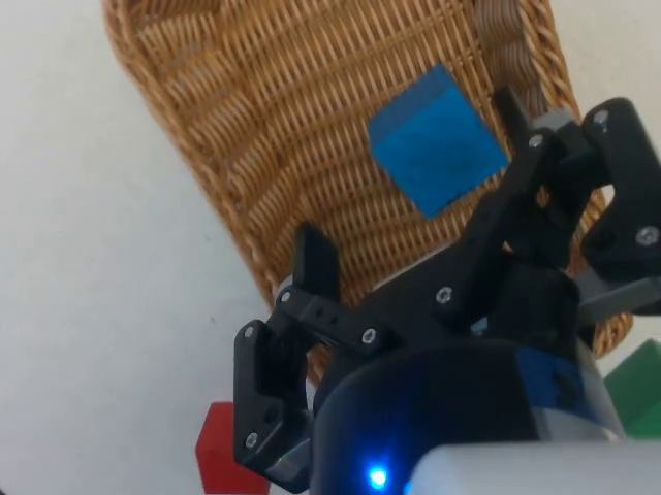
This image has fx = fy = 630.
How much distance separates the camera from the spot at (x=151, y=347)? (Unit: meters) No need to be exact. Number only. 0.48
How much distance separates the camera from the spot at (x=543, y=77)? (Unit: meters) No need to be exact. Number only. 0.28
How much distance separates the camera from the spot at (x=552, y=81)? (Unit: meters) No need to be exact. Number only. 0.29
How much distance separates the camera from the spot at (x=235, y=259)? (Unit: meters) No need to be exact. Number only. 0.43
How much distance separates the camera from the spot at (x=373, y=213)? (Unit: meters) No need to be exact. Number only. 0.38
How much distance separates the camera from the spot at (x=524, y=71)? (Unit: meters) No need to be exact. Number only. 0.30
